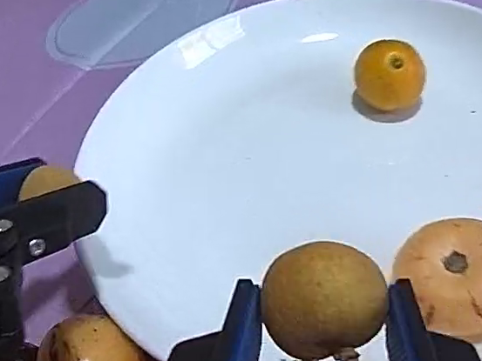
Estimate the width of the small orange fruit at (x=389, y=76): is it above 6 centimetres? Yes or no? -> No
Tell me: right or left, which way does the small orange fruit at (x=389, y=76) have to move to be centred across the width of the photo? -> Left
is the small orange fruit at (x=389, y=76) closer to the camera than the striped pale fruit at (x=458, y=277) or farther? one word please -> Farther
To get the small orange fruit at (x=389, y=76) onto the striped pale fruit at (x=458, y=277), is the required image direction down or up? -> Down
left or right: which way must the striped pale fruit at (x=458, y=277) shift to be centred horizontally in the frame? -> Left
